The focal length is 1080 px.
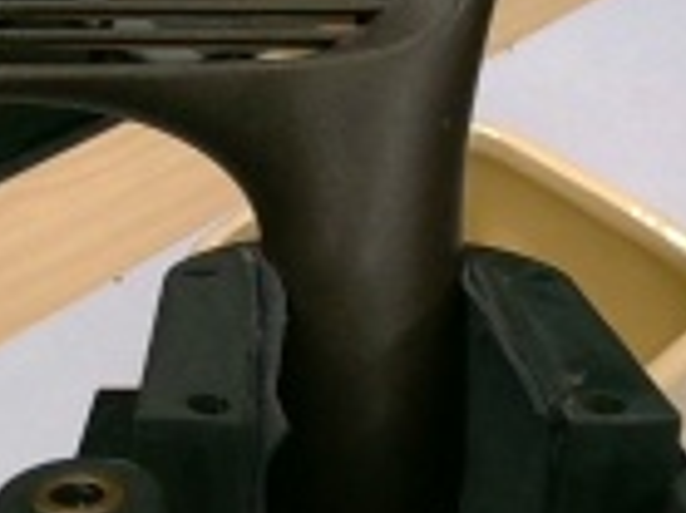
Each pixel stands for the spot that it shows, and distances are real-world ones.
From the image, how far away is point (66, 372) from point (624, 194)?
183mm

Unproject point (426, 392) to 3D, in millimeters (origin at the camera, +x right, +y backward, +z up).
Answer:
(8, -99, -13)

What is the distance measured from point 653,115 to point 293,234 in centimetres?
35.9

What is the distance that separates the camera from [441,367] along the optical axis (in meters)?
0.100

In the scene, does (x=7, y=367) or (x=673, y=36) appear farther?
(x=673, y=36)

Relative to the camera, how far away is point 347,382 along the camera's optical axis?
0.098 m

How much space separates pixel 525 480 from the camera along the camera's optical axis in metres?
0.082

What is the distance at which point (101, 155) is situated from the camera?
44.3cm

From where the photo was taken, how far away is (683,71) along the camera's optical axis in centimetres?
45.6

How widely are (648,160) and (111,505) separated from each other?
367mm

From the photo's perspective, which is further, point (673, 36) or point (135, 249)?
point (673, 36)

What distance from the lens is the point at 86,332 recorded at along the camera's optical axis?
1.103 feet

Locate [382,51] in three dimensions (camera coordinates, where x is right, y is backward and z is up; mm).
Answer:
(3, -99, 18)

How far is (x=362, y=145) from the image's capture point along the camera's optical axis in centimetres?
9.8

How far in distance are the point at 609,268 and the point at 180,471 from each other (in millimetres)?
160

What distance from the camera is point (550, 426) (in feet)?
0.256

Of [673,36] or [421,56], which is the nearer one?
[421,56]
